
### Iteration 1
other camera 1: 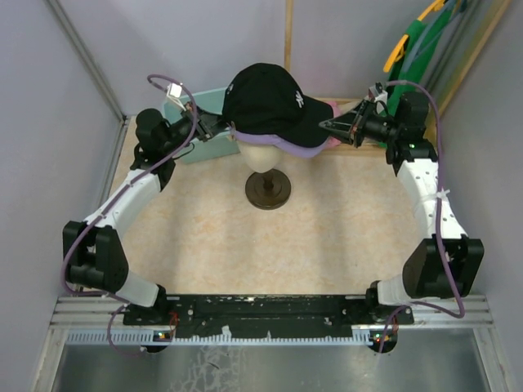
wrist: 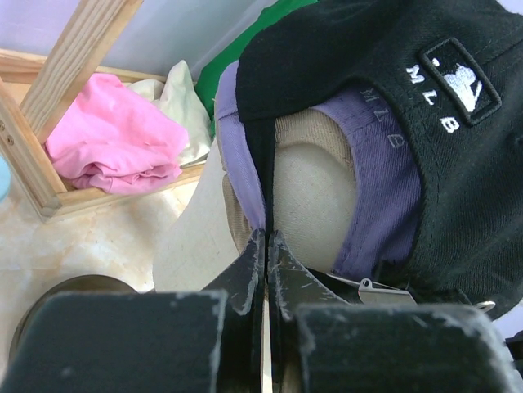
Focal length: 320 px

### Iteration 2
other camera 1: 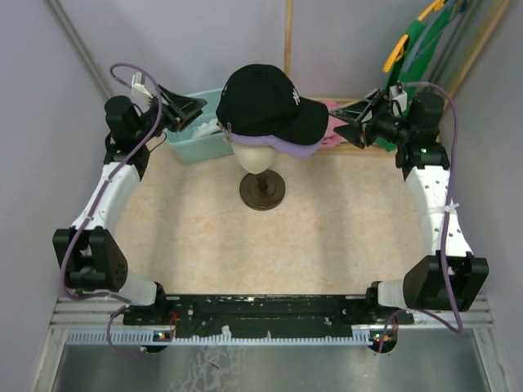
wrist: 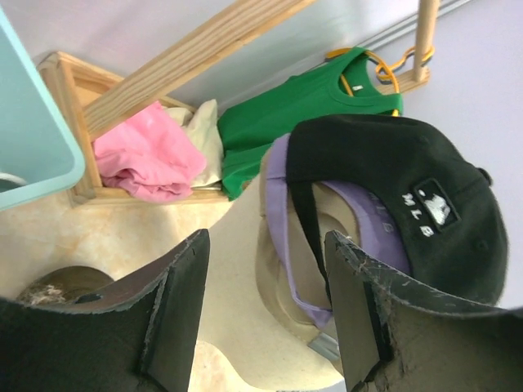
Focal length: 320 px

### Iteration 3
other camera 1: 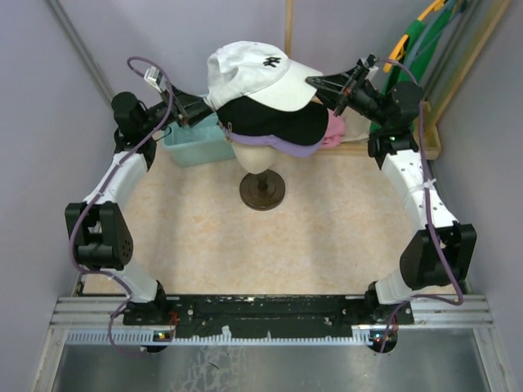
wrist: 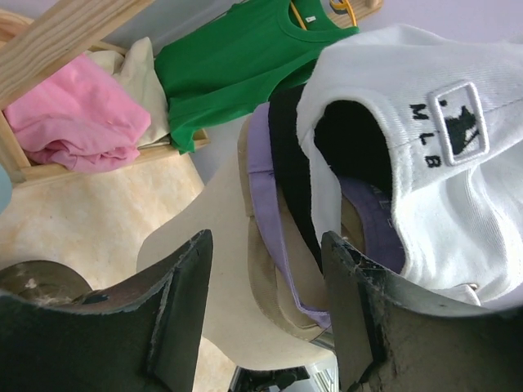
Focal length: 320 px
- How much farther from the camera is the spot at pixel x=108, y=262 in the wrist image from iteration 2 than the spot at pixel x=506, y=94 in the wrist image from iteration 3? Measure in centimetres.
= 35.1
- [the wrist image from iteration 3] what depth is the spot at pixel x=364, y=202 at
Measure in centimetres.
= 17.7
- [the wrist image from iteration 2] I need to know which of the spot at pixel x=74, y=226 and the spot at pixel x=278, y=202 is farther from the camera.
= spot at pixel x=74, y=226
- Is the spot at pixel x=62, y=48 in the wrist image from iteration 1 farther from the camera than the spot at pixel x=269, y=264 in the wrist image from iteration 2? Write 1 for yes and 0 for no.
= 1
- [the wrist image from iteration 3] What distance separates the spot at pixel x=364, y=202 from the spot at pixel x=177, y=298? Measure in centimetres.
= 12.1
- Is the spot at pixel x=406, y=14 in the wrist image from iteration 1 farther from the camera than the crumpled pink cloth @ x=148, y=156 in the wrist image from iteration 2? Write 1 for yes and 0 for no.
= 0
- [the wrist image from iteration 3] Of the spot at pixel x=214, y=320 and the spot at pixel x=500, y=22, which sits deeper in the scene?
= spot at pixel x=500, y=22
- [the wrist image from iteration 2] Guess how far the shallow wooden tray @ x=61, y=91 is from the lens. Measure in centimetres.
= 47.3
